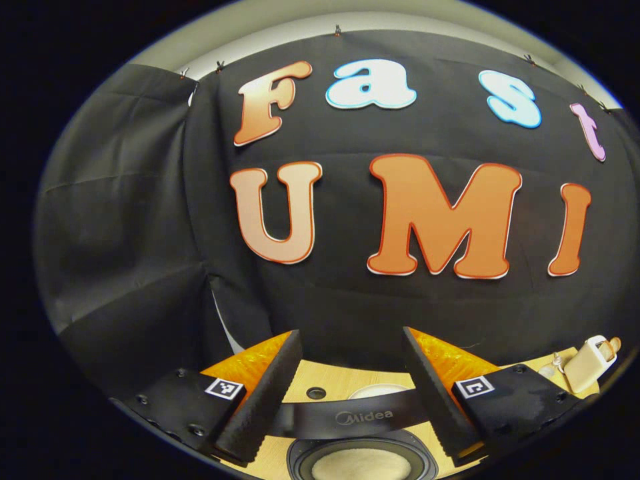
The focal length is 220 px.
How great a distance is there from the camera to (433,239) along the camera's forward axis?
17.49 inches

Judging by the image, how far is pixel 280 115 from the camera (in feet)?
1.752

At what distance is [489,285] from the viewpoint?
40.5 centimetres

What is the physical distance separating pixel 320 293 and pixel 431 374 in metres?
0.536

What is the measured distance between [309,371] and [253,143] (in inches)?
33.80

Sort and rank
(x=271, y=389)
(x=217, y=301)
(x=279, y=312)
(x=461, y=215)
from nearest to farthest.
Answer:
(x=271, y=389) < (x=461, y=215) < (x=279, y=312) < (x=217, y=301)

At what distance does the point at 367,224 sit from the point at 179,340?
2.691ft

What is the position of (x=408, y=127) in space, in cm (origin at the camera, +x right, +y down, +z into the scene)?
(20.4, -31.5, 41.7)

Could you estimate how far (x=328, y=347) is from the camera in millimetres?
631

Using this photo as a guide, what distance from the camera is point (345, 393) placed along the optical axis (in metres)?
0.474

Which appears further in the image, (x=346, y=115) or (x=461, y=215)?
(x=346, y=115)

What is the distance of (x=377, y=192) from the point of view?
47.5cm

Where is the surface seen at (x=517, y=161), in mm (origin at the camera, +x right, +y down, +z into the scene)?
(477, -230, 322)

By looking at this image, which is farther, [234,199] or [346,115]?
[234,199]

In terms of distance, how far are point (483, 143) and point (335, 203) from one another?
0.422 meters

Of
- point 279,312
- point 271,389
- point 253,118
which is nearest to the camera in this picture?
point 271,389

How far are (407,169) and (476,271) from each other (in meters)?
0.328

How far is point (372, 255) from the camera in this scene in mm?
511

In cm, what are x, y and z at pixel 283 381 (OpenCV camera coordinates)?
(-2.5, 9.3, 9.7)

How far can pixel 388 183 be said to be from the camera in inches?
18.00

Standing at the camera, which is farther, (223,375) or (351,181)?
(351,181)

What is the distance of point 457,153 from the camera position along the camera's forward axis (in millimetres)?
385

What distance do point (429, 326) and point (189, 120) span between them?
1237mm
